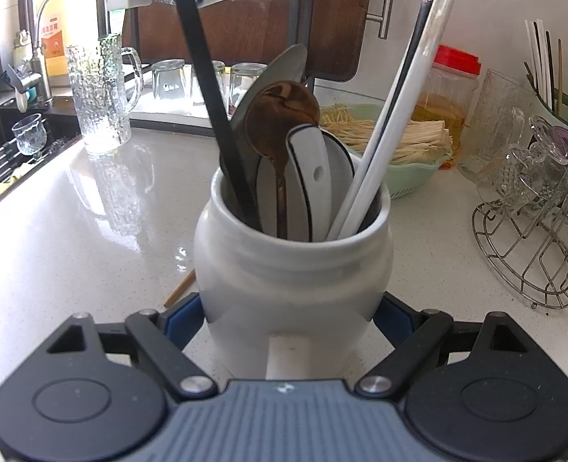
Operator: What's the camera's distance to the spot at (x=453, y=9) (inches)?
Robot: 11.9 in
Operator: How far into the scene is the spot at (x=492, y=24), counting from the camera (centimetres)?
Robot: 29.1 cm
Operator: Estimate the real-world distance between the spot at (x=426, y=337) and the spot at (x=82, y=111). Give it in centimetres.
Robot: 43.8 cm
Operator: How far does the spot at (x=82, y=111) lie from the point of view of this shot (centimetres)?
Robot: 31.9 cm
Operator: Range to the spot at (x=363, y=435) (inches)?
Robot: 1.7 in
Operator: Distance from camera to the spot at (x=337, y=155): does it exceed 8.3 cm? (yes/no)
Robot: yes
